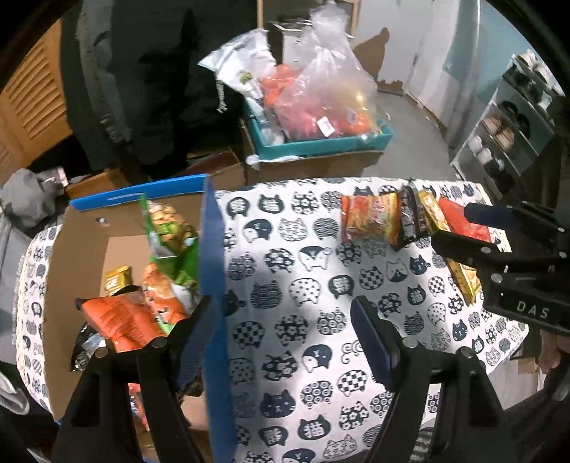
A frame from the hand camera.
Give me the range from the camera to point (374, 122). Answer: Estimated at 17.9 inches.
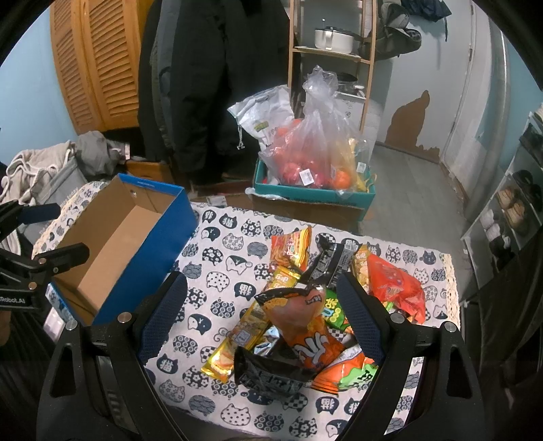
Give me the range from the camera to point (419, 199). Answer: Estimated at 40.9 inches.
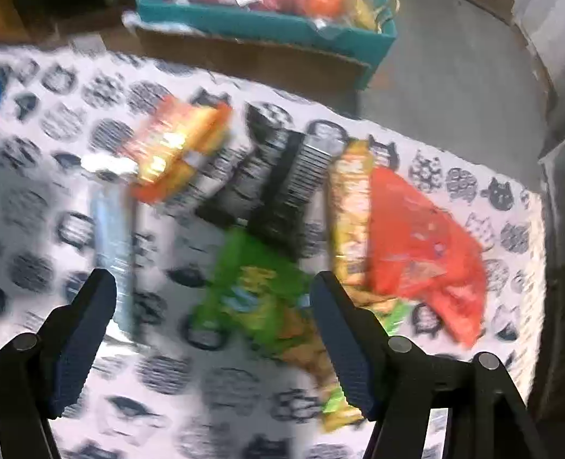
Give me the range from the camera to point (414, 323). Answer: Estimated at 10.7 inches.
